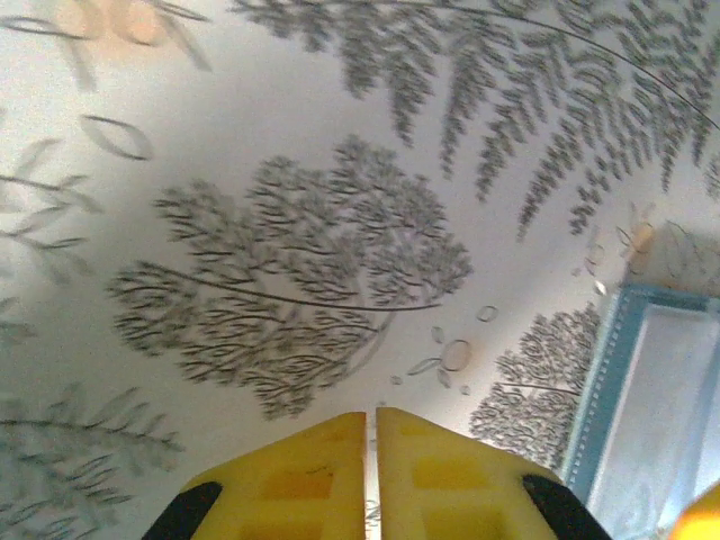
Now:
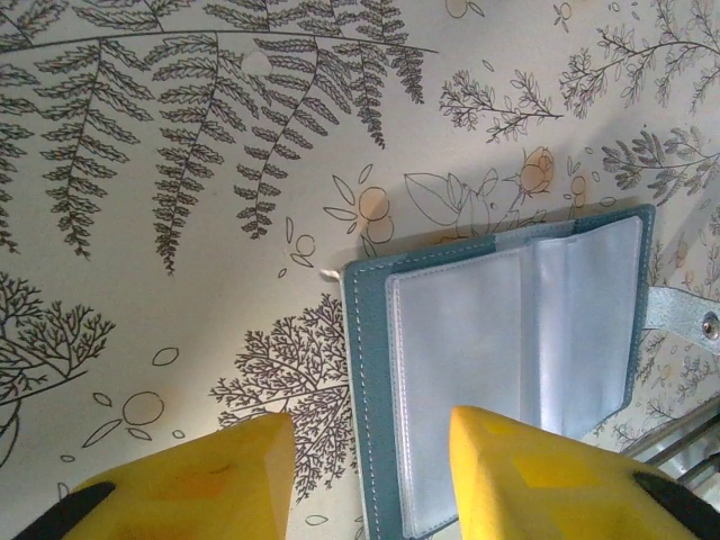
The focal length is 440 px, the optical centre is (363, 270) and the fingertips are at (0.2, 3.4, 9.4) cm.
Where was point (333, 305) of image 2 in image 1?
[590, 315]
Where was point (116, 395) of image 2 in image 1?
[447, 335]
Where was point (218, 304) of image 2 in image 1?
[532, 281]
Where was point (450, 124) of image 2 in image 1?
[705, 191]
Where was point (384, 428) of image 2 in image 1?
[594, 443]
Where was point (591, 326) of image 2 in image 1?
out of view
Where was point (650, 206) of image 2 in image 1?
out of view
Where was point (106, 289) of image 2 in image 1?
[481, 236]
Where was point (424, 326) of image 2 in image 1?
[653, 358]
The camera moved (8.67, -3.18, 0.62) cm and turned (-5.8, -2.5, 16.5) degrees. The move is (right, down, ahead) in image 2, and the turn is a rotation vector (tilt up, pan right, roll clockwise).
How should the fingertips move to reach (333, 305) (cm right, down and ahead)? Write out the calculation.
Same point in image 1: (590, 315)
Lens distortion: small
Corrected for the turn = (590, 315) rotated by (5.8, 2.5, -16.5) degrees = (612, 201)
Parallax in x = 612 − 333 = 279 px
Pixels from centre = 612 − 363 = 249 px
Depth = (focal length × move right − pixels from centre × move ahead) / parallax = (440 × 8.67 − 249 × 0.62) / 279 = (3814.8 − 154.38) / 279 = 3660.42 / 279 = 13.1 cm
Right of the camera = (x − centre x) × depth / focal length = (333 − 363) × 13.1 / 440 = -0.9 cm
Down from the camera = (y − centre y) × depth / focal length = (305 − 270) × 13.1 / 440 = 1.0 cm
From the fingertips = (right, down, depth) − fingertips = (-0.9, 1.0, 13.1) − (0.2, 3.4, 9.4) = (-1.1, -2.4, 3.7) cm
If I closed now, would that point be between the fingertips? no
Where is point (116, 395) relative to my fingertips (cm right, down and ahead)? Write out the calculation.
Same point in image 1: (447, 335)
Lens distortion: small
Corrected for the turn = (447, 335) rotated by (5.8, 2.5, -16.5) degrees = (475, 262)
Parallax in x = 475 − 116 = 359 px
Pixels from centre = 475 − 363 = 112 px
Depth = (focal length × move right − pixels from centre × move ahead) / parallax = (440 × 8.67 − 112 × 0.62) / 359 = (3814.8 − 69.44) / 359 = 3745.36 / 359 = 10.4 cm
Right of the camera = (x − centre x) × depth / focal length = (116 − 363) × 10.4 / 440 = -5.8 cm
Down from the camera = (y − centre y) × depth / focal length = (395 − 270) × 10.4 / 440 = 3.0 cm
From the fingertips = (right, down, depth) − fingertips = (-5.8, 3.0, 10.4) − (0.2, 3.4, 9.4) = (-6.0, -0.4, 1.0) cm
If I closed now, would that point be between the fingertips? no
